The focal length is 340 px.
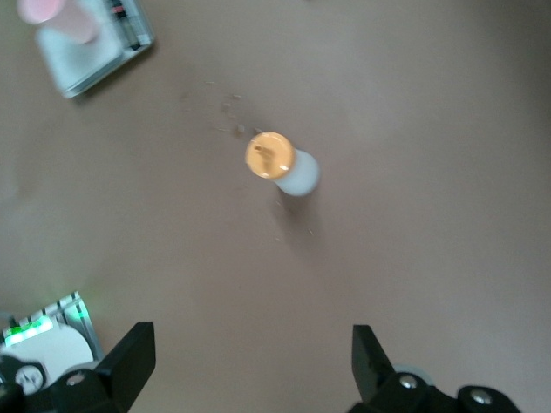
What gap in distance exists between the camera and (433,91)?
490 mm

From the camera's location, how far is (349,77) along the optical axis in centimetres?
52.3

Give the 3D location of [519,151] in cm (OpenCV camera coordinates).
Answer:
(33.7, -7.7, 45.9)

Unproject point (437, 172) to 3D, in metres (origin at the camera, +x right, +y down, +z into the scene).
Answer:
(0.235, -0.049, 0.485)

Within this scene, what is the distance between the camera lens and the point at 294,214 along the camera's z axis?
0.537 m

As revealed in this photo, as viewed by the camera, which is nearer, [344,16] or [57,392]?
[57,392]

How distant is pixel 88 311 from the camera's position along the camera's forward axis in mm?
632

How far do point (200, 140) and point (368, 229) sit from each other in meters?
0.318

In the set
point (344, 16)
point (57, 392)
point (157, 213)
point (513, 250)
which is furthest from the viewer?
point (157, 213)

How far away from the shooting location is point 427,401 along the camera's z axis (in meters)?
0.096

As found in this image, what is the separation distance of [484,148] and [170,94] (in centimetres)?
51.4

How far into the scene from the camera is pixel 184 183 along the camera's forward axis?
58.9 centimetres

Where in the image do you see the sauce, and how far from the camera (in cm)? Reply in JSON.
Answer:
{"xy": [281, 162], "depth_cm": 37.8}

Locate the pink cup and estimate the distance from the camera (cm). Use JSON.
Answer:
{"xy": [55, 16], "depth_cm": 52.2}

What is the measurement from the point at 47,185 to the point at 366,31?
2.138 feet

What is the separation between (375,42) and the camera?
0.515 m

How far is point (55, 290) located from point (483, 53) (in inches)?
33.03

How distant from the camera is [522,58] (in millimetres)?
462

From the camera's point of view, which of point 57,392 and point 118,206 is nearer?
point 57,392
